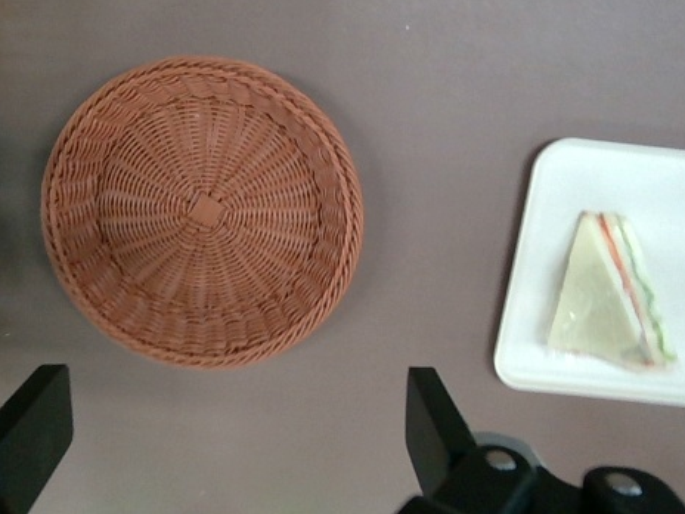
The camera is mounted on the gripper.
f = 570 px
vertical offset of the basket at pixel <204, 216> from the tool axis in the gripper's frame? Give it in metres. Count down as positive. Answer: 0.04
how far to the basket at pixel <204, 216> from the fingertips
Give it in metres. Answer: 0.40
